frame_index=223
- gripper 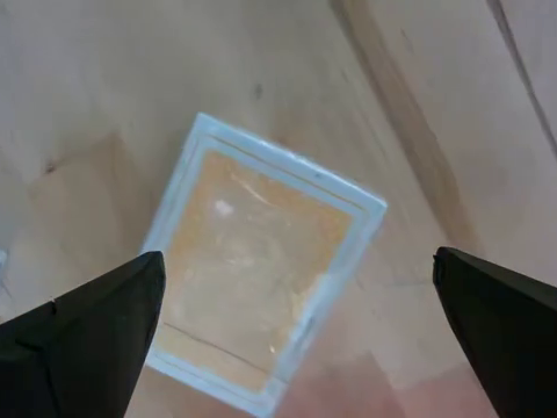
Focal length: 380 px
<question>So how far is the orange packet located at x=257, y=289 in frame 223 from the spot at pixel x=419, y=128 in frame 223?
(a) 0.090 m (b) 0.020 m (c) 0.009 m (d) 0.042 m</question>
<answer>a</answer>
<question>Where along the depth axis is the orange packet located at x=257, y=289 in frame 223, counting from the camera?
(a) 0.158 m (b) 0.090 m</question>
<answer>a</answer>
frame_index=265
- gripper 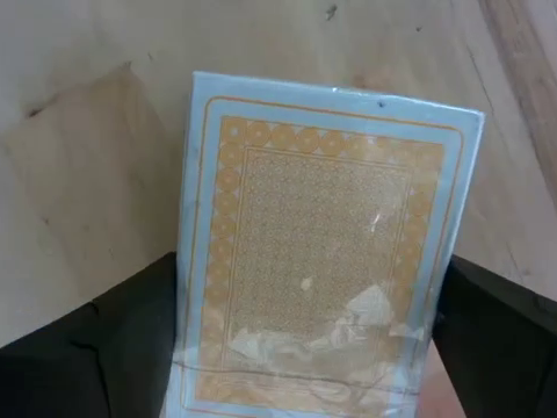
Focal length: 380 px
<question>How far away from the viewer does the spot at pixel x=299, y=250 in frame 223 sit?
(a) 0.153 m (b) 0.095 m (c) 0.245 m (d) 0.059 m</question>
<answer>a</answer>
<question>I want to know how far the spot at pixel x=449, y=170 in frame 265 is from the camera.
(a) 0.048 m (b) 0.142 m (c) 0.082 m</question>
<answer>c</answer>
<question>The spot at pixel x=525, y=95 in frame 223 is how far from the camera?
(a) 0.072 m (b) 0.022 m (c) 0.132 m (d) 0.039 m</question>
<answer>c</answer>
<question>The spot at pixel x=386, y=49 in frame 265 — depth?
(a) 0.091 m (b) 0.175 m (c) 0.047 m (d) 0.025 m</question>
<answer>a</answer>
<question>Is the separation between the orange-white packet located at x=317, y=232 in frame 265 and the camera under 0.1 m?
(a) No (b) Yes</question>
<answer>b</answer>
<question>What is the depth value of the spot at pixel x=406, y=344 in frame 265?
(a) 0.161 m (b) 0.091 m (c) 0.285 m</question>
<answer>b</answer>
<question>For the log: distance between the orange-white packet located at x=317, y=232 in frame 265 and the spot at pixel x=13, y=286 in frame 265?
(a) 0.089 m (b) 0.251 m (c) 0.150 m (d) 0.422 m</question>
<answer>a</answer>
